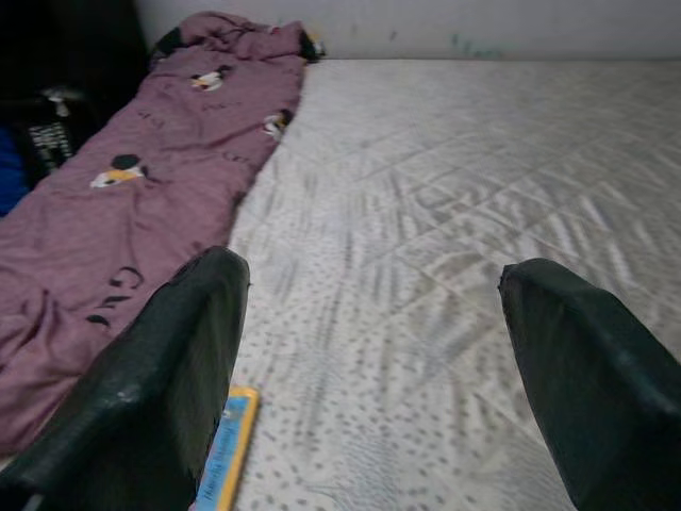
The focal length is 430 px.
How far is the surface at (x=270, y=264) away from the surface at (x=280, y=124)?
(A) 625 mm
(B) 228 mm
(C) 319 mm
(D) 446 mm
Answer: D
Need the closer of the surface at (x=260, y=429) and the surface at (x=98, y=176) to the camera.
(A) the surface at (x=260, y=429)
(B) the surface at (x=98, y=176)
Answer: A
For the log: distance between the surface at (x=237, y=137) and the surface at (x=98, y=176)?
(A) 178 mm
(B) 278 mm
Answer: B
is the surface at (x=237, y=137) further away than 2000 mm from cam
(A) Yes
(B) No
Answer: B
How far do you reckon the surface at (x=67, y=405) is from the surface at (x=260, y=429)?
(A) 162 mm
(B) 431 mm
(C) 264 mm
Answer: B
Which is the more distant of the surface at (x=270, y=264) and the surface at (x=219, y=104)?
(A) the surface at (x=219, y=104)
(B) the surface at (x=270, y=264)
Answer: A
